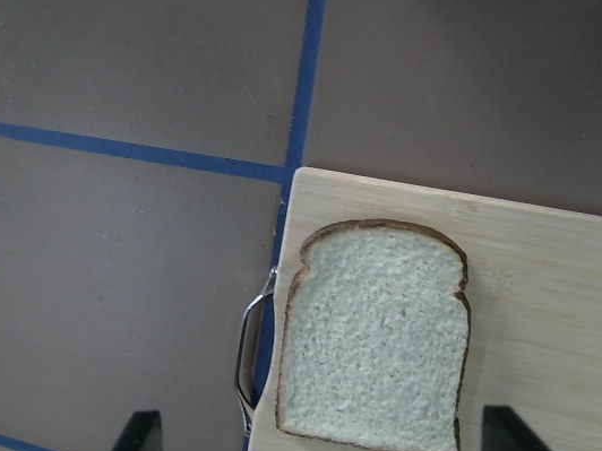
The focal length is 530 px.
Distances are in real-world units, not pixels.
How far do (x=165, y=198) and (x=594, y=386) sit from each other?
274mm

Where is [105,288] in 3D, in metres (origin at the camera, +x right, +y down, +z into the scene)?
(-0.134, 0.043, 0.355)

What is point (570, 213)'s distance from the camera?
286mm

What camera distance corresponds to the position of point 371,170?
309mm

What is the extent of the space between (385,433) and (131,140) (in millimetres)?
236

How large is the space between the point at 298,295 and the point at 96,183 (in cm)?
15.6

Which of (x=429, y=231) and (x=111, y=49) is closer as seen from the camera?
(x=429, y=231)

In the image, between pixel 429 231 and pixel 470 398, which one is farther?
pixel 470 398

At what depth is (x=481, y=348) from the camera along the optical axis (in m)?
0.304

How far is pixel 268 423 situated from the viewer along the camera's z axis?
33.6cm

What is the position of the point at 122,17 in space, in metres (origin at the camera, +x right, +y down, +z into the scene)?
(-0.110, -0.128, 0.321)

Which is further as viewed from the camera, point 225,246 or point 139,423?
point 225,246

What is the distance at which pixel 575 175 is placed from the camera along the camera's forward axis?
0.289 metres

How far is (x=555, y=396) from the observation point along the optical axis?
302mm

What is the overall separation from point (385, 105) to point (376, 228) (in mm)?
72

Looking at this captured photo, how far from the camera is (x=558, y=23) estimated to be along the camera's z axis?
10.95 inches

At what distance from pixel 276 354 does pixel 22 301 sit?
0.191 metres

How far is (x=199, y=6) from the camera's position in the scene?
31.1 cm

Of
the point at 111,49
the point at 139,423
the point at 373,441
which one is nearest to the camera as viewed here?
the point at 139,423

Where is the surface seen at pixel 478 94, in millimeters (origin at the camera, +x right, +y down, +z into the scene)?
(96, -71, 291)

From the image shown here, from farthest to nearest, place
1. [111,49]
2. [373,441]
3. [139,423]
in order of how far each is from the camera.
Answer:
[111,49] → [373,441] → [139,423]

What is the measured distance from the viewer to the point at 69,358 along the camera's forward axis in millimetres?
371

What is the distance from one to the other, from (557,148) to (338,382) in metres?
0.177
